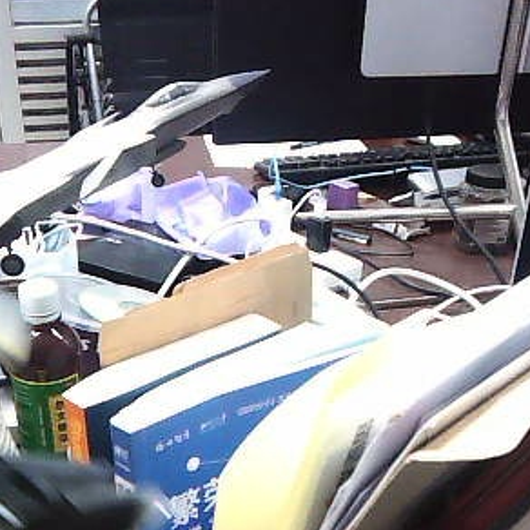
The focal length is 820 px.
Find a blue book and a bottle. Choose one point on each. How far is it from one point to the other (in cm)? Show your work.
Blue book: at (175, 438), depth ≈ 38.5 cm
Bottle: at (49, 371), depth ≈ 65.3 cm
Gap across the image ≈ 11.3 cm
Depth gap = 65.3 - 38.5 = 26.8 cm
Total distance = sqrt(gap across the image^2 + depth gap^2) = sqrt(11.3^2 + 26.8^2) = 29.1 cm
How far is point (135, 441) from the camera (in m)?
0.375
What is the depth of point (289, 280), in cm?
50.0
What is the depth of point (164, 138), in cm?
71.7
